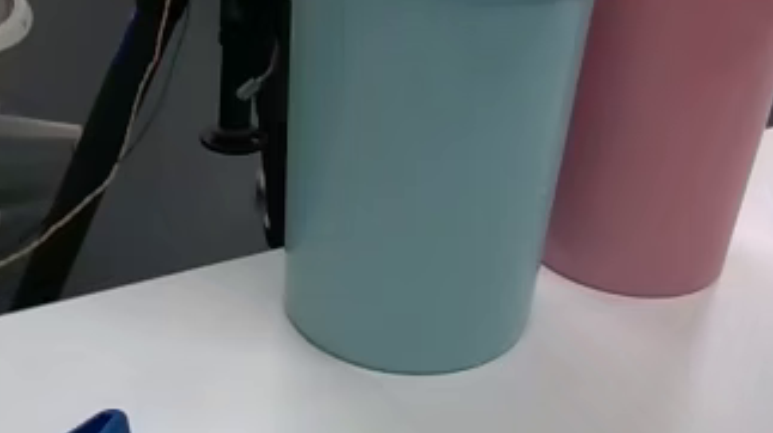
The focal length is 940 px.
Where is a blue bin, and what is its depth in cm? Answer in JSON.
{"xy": [431, 99], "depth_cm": 44.1}
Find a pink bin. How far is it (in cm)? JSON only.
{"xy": [688, 51], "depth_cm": 54.2}
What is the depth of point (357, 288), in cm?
49.5
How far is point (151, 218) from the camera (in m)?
2.27
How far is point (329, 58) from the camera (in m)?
0.45
